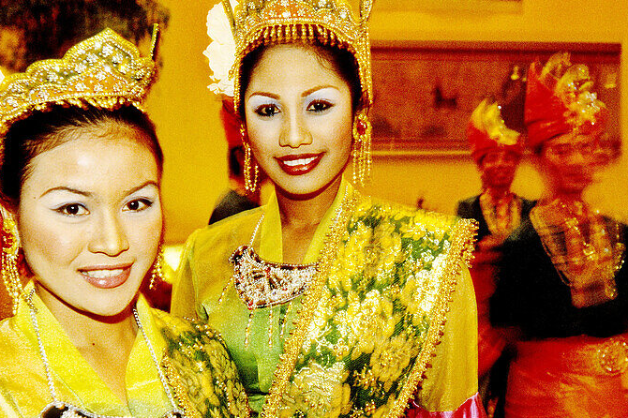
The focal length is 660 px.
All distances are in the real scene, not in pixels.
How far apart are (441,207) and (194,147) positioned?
2.15 meters

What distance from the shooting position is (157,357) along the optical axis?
104 cm

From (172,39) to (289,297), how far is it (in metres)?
4.56

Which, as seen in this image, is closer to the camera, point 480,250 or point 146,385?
point 146,385

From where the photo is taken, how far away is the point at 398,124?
18.2 ft

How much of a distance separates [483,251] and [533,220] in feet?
2.27

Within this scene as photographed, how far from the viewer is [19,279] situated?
983 mm

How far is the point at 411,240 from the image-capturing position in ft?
4.56

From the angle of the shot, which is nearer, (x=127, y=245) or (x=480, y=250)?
(x=127, y=245)

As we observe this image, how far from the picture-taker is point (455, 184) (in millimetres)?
5641

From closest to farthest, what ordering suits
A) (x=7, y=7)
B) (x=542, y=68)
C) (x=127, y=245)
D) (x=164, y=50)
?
(x=127, y=245)
(x=542, y=68)
(x=7, y=7)
(x=164, y=50)

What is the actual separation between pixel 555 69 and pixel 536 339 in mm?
917

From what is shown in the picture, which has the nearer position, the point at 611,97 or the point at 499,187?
the point at 499,187

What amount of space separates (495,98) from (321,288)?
4.59 meters

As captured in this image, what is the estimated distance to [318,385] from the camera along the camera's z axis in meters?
1.29

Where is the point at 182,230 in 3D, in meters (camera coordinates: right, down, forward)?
(-1.10, 0.18, 5.54)

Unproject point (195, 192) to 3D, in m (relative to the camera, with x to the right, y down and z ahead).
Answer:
(-0.99, -0.14, 5.57)

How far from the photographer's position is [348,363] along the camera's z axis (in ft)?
4.29

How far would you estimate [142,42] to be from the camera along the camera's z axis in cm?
471

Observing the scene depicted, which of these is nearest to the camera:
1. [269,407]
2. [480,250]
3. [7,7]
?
[269,407]

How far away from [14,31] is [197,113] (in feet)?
5.98

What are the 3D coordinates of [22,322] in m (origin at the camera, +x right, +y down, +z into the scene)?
(-0.42, 0.17, 0.97)

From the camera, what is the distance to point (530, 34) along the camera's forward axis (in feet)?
18.7
